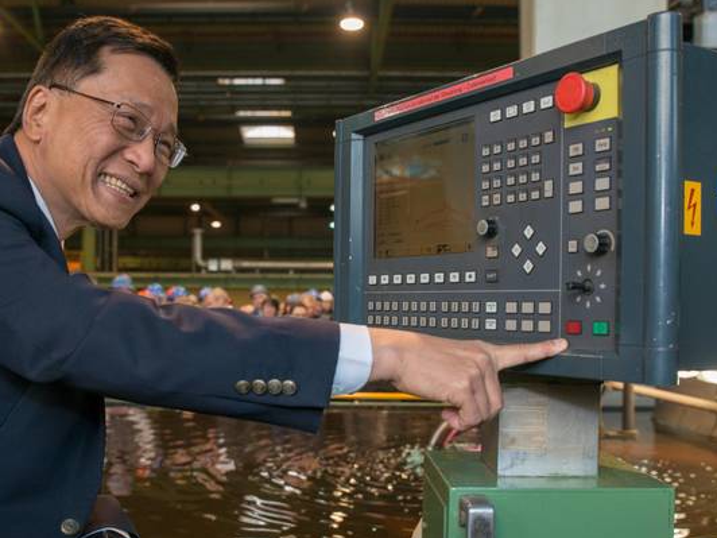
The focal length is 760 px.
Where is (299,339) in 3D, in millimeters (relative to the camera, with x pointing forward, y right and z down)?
(861, -67, 80)

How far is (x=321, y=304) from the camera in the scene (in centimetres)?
871

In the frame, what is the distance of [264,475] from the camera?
9.90 ft

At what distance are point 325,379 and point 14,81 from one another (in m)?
8.77

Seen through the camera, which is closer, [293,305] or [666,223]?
[666,223]

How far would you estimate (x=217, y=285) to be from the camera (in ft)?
30.9

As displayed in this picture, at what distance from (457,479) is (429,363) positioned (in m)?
0.22

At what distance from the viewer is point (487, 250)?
109 cm

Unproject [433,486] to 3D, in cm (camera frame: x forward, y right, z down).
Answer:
(113, 11, 33)

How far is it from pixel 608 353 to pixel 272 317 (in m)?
0.41

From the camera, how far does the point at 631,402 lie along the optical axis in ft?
13.3

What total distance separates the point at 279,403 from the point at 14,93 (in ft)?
29.3

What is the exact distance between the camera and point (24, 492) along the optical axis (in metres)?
0.87

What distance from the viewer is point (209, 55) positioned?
9.10 m

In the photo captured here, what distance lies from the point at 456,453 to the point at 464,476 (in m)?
0.19

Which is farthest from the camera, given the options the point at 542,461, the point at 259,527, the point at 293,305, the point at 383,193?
the point at 293,305

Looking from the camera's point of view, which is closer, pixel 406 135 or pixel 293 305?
pixel 406 135

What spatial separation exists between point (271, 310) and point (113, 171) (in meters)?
7.66

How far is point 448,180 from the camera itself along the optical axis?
1169mm

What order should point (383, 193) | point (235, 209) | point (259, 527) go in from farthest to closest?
1. point (235, 209)
2. point (259, 527)
3. point (383, 193)

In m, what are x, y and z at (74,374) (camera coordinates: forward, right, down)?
(0.79, -0.30, 0.11)

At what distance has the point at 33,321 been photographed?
2.55 ft

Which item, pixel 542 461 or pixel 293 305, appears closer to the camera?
pixel 542 461
